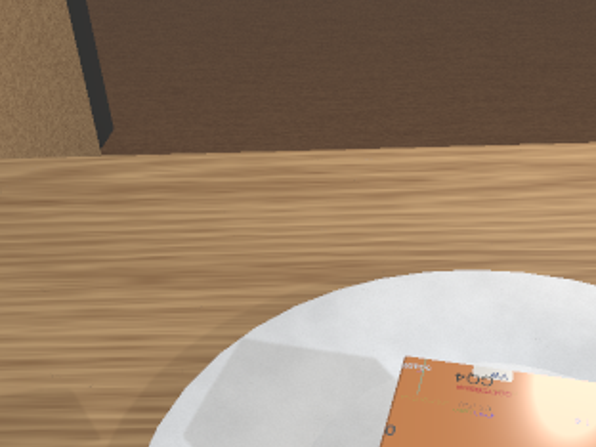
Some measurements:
[INFO] depth reading for the surface at x=463, y=151: 49.5 centimetres.
[INFO] depth reading for the surface at x=373, y=268: 38.0 centimetres.
[INFO] depth reading for the surface at x=316, y=167: 48.7 centimetres.
[INFO] depth reading for the surface at x=69, y=442: 28.8 centimetres.
[INFO] depth reading for the surface at x=142, y=361: 32.7 centimetres.
